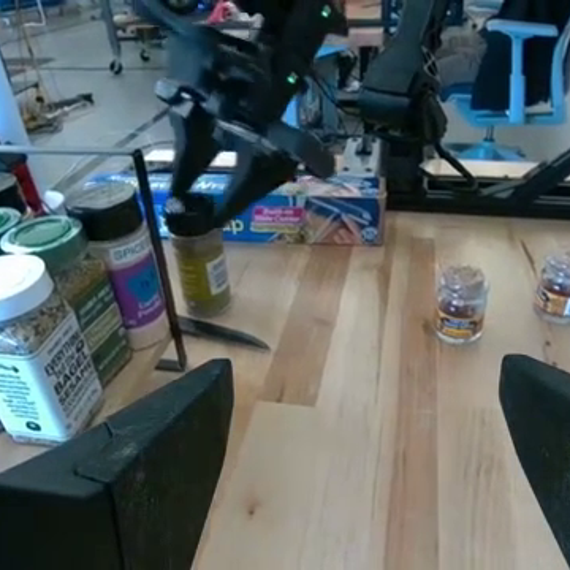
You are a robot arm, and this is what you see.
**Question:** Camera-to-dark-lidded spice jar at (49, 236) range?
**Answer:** Approximately 28.8 cm.

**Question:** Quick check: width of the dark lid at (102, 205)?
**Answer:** My estimate is 3.6 cm.

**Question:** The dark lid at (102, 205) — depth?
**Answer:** The camera is 30.8 cm from the dark lid at (102, 205).

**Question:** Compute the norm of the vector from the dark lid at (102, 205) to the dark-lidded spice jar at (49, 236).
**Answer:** Around 3.6 cm.

